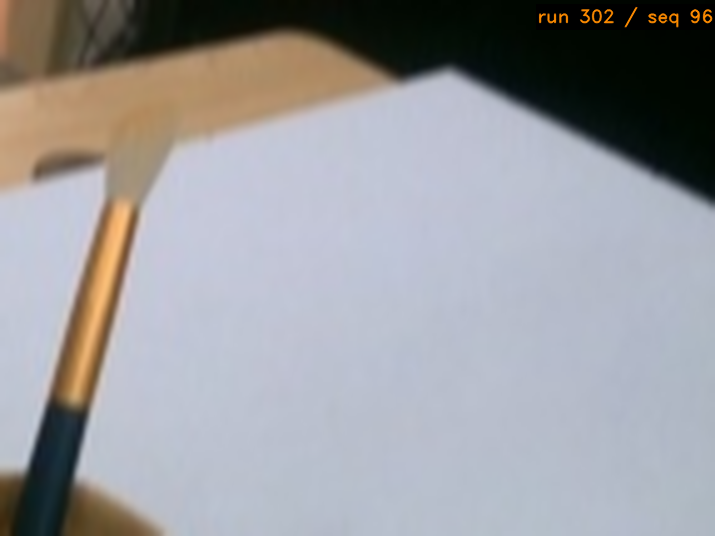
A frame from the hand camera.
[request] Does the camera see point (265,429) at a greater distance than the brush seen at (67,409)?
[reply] yes
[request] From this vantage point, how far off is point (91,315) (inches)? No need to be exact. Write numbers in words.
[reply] seven inches
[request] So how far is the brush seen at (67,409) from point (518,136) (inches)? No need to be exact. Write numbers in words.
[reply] seventeen inches
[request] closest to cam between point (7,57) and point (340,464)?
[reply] point (340,464)
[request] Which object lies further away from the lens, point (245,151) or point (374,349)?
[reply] point (245,151)
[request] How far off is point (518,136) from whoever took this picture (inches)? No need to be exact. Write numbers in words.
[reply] twenty-two inches
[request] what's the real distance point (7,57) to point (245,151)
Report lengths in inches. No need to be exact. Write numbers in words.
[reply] sixty-five inches
